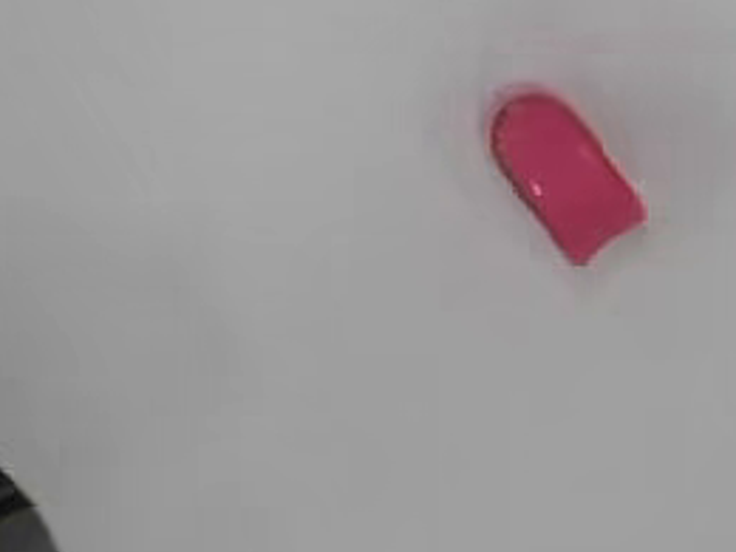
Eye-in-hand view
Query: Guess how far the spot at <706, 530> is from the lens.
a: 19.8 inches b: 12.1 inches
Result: b: 12.1 inches
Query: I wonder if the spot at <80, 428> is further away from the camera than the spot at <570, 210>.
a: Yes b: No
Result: a: Yes
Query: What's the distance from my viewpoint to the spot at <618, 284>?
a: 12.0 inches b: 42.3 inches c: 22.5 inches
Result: a: 12.0 inches
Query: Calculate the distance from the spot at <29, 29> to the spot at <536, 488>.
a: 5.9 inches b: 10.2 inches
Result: a: 5.9 inches
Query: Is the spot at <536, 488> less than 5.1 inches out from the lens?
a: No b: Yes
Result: a: No
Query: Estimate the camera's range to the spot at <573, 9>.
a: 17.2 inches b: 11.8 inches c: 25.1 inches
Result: b: 11.8 inches
